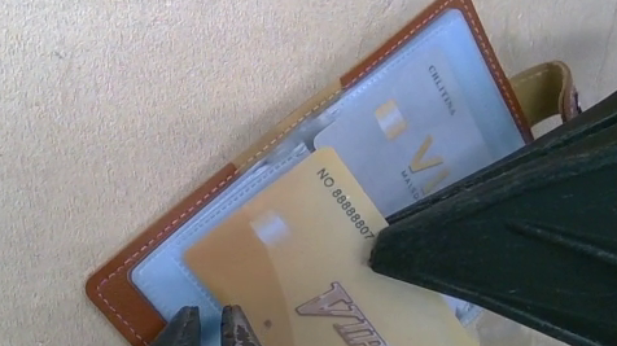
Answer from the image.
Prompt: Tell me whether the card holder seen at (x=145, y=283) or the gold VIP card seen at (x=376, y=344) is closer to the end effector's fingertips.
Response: The card holder

